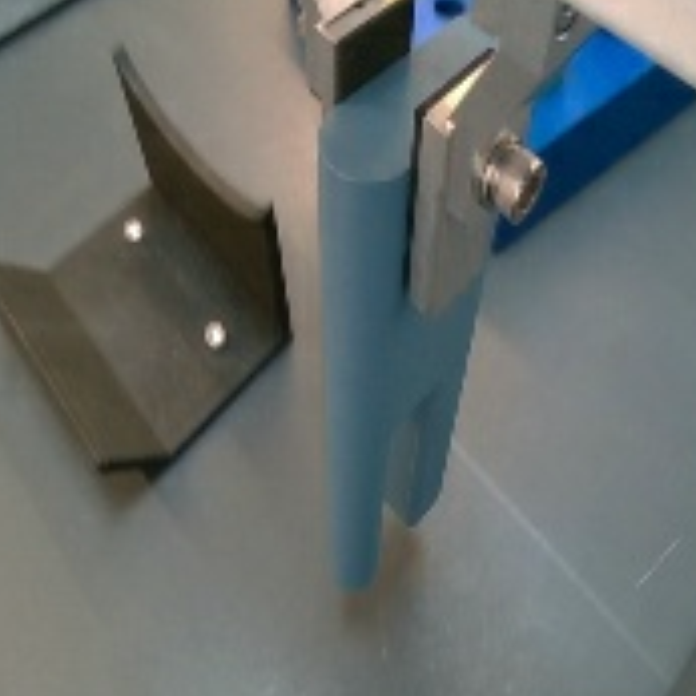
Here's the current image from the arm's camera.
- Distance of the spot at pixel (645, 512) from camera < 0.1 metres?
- no
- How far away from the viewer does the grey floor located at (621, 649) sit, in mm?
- 258 millimetres
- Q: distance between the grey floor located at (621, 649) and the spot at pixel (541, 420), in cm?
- 9 centimetres
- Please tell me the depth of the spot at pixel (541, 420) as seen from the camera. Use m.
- 0.31 metres
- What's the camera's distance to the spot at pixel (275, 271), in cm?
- 29 centimetres
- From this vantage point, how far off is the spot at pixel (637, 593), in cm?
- 27 centimetres
